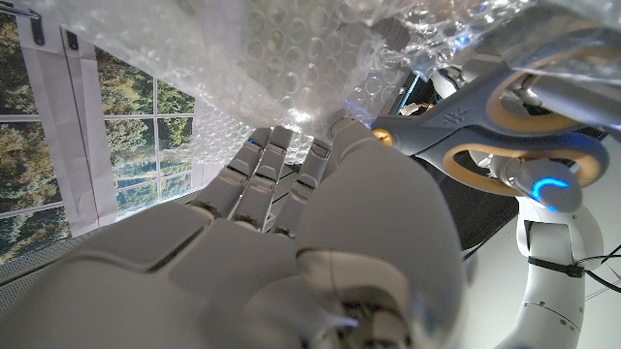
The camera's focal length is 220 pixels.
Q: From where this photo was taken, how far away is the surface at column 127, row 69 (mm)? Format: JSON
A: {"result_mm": 531}
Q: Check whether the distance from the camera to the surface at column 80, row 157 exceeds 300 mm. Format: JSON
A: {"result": true}
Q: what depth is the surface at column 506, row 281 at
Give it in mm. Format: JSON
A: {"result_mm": 1359}
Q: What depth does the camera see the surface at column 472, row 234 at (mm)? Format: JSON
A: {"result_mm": 1804}
